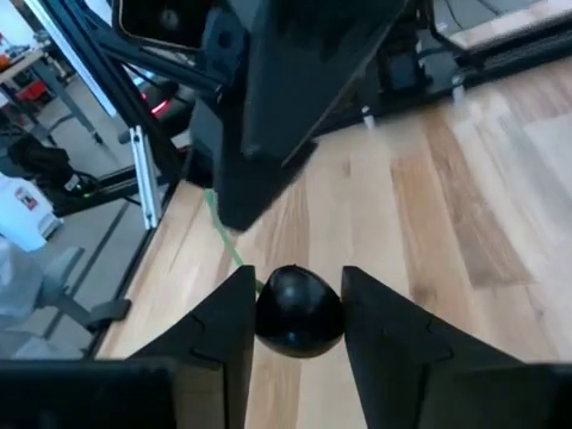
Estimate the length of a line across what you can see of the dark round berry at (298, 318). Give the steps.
Real size ~ 2.3 cm
Endpoints: (281, 354), (320, 276)
Apparent size = sqrt((320 - 281)**2 + (354 - 276)**2) = 87 px
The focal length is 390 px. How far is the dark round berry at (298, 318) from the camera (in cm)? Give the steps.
Depth = focal length * real size / apparent size = 390 * 2.3 / 87 = 10.3 cm
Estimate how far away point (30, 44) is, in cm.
370.8
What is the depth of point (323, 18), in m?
0.120
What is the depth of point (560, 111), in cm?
37.0
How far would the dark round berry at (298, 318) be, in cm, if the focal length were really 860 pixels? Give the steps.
Depth = focal length * real size / apparent size = 860 * 2.3 / 87 = 22.7 cm
